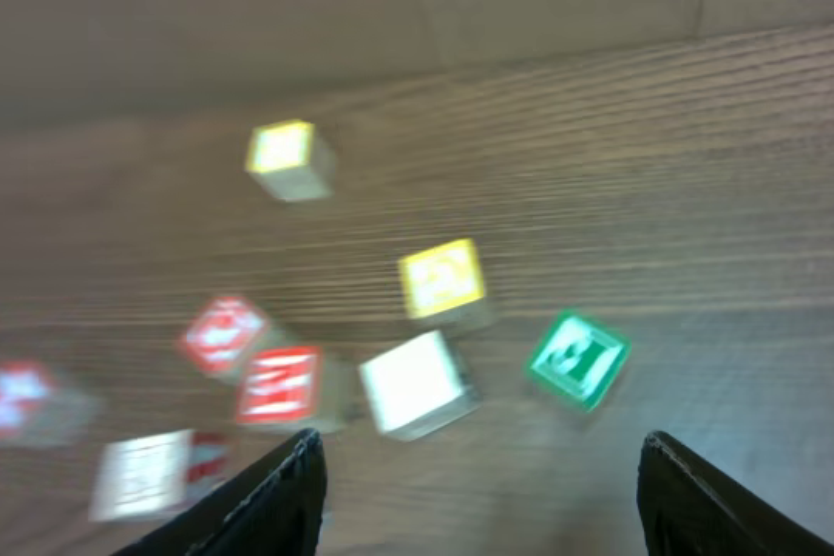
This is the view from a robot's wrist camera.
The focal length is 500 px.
Input: Can you estimate how wide the green block at (581, 352) actually is? [cm]
Output: ~2.9 cm
Input: Find the depth of the green block at (581, 352). [cm]
Output: ~18.5 cm
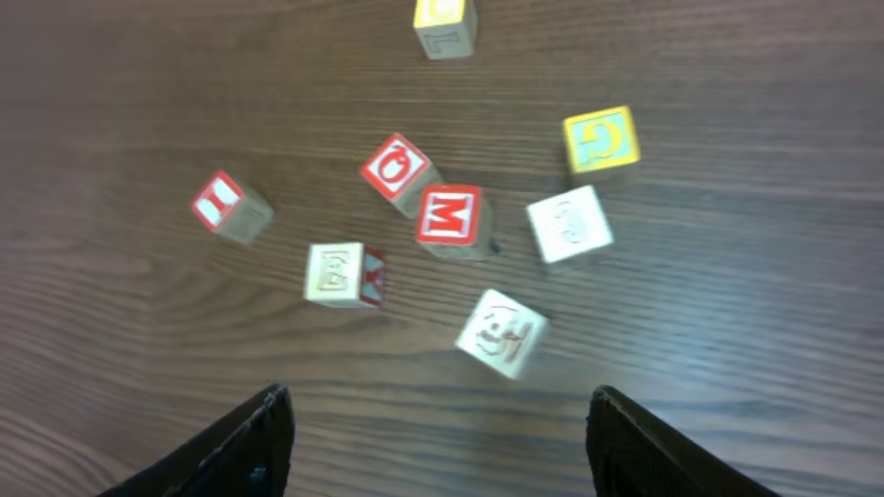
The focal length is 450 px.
Input: Can you estimate how wide the yellow-faced cube at (600, 131) actually is? [cm]
Output: ~3.0 cm
Input: Find the depth of the pale block at (452, 21). [cm]
Output: ~25.3 cm
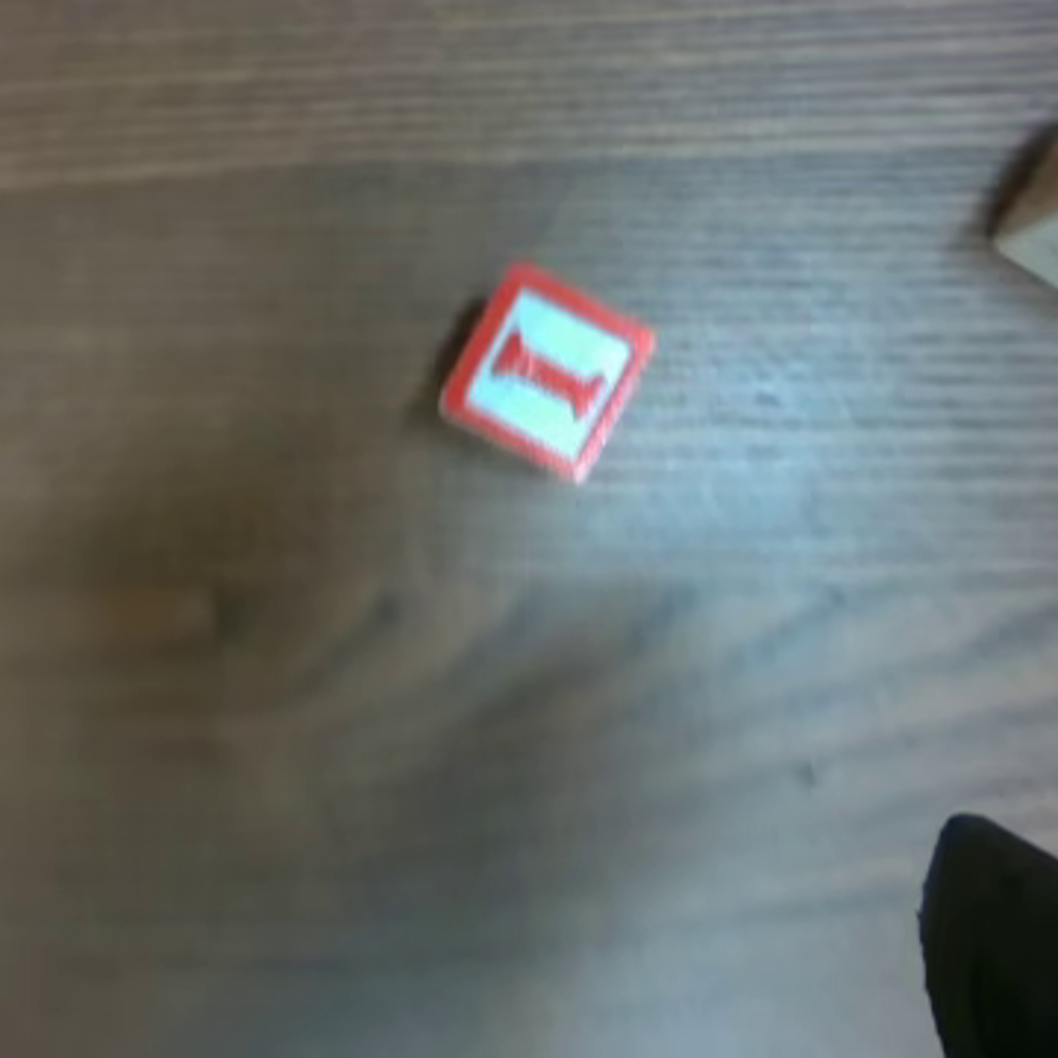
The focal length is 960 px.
Input: Can you estimate how wide the red-faced block at (556, 354) actually is? [cm]
Output: ~2.9 cm
Input: Find the depth of the red-faced block at (556, 354). [cm]
Output: ~16.9 cm
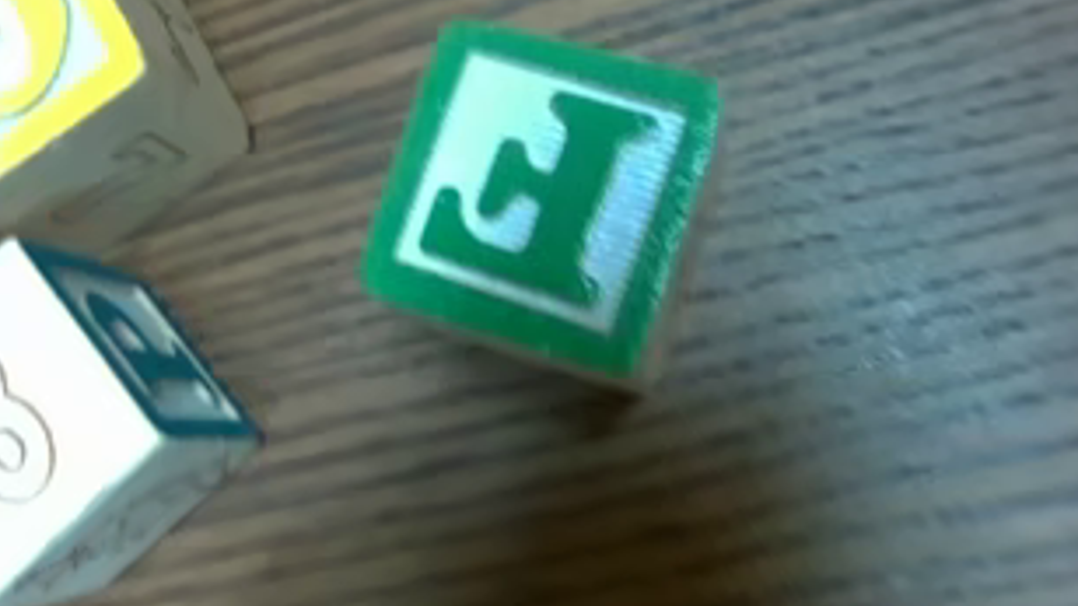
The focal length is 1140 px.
Input: Can you estimate how wide the green-faced block at (533, 215) actually is? [cm]
Output: ~3.0 cm
Input: Find the depth of the green-faced block at (533, 215). [cm]
Output: ~11.0 cm
